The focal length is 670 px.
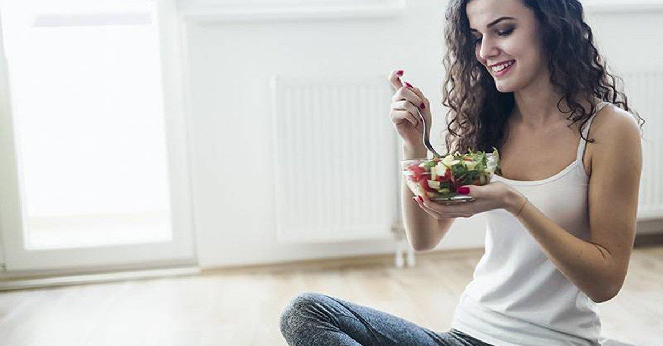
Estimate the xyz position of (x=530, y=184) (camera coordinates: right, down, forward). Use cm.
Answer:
(31, 2, 105)

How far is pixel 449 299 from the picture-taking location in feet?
6.91

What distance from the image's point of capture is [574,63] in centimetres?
106

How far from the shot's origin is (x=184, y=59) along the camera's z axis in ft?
7.99

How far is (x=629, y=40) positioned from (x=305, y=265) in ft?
5.06

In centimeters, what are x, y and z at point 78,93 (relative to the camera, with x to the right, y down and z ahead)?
(-97, -30, 255)

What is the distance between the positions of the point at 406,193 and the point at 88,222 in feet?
6.87

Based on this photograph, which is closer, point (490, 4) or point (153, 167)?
point (490, 4)

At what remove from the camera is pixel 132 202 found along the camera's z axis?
277 centimetres

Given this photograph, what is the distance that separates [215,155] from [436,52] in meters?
0.92

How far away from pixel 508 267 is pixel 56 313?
5.24 feet

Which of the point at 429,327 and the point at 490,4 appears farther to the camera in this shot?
the point at 429,327

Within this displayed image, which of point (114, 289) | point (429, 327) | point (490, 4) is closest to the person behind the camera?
point (490, 4)

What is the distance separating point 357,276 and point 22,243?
1259mm

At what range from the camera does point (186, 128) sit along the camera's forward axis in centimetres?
249

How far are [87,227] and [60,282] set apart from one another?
19.0 inches

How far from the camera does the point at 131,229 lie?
110 inches

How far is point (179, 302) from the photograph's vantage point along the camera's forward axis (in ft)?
7.17

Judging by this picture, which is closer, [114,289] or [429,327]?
[429,327]

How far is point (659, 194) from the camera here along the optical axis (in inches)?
103

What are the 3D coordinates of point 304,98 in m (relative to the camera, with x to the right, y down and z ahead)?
(-0.10, -0.26, 2.36)

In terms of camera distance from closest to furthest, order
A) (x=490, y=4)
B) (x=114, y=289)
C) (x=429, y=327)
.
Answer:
(x=490, y=4) → (x=429, y=327) → (x=114, y=289)

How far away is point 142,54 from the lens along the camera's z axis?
2541 millimetres
